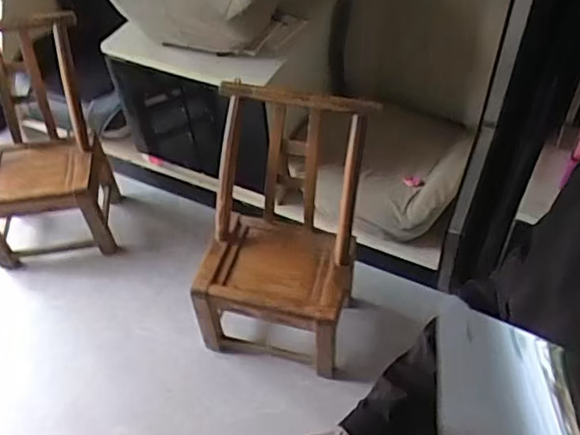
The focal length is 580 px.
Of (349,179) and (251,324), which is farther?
(251,324)

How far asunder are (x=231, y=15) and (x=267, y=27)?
0.666 ft

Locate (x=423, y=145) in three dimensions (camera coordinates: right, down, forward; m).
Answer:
(0.410, -0.221, 1.789)

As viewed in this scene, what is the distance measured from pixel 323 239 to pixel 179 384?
598 mm

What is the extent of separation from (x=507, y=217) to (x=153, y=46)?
114.9cm

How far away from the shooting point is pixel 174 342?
178.3 centimetres

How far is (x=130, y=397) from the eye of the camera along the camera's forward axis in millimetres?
1694

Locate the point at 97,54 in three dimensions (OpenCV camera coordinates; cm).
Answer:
(-61.7, -52.0, 186.1)

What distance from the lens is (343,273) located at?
151.4 centimetres

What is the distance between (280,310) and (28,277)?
3.223 feet

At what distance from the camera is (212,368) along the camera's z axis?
170.0 cm

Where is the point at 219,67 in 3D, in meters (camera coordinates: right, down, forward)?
(-0.199, -0.424, 1.648)

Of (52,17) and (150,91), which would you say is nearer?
(52,17)

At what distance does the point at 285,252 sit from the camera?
5.112 ft

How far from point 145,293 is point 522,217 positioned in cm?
118.3

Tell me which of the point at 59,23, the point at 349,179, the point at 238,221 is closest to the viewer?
the point at 349,179

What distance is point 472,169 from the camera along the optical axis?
1.442 m

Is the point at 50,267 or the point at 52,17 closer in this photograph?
the point at 52,17

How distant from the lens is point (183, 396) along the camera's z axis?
166.0 cm

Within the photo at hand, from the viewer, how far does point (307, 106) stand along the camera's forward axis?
1445 mm

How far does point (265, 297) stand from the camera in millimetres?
1521

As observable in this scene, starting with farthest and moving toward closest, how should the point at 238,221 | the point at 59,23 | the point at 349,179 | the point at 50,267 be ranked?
the point at 50,267 > the point at 59,23 > the point at 238,221 > the point at 349,179

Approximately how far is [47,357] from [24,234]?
47.0cm
